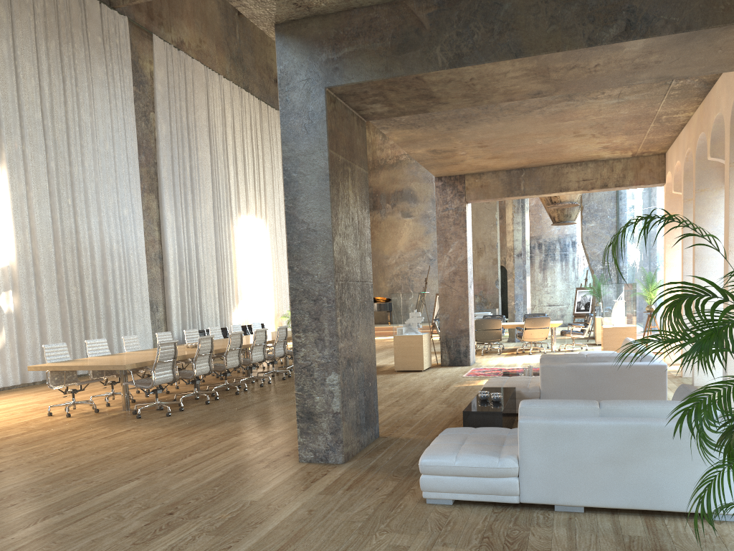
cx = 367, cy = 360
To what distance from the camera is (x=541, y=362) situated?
743cm

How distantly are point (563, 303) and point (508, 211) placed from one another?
8033mm

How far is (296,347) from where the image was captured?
18.7ft

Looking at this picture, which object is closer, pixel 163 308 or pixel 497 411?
pixel 497 411

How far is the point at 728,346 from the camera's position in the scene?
2893 mm

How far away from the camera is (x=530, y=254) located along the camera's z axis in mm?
25252

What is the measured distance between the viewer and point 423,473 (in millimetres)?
4446

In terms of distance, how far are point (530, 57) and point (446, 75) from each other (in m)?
0.68

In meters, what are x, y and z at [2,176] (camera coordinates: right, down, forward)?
(-7.07, -3.58, 12.21)

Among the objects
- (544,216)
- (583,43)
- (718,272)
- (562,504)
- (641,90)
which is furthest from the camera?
(544,216)

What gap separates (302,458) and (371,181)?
2324 centimetres

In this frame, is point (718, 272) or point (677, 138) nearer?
point (718, 272)

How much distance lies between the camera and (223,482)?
5245mm

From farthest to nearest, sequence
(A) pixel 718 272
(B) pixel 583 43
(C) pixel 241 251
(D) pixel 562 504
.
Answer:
(C) pixel 241 251, (A) pixel 718 272, (B) pixel 583 43, (D) pixel 562 504

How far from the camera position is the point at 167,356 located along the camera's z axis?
28.4 feet

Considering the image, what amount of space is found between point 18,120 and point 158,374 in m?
7.64

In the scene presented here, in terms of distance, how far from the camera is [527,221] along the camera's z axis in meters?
22.7

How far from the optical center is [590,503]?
412 centimetres

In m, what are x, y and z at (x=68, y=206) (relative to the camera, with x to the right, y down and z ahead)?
(-6.51, -3.37, 13.74)

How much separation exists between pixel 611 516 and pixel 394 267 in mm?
23481

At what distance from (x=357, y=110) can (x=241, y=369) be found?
322 inches

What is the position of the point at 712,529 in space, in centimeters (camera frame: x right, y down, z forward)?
(207, 101, 377)

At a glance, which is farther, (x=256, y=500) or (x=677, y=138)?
(x=677, y=138)
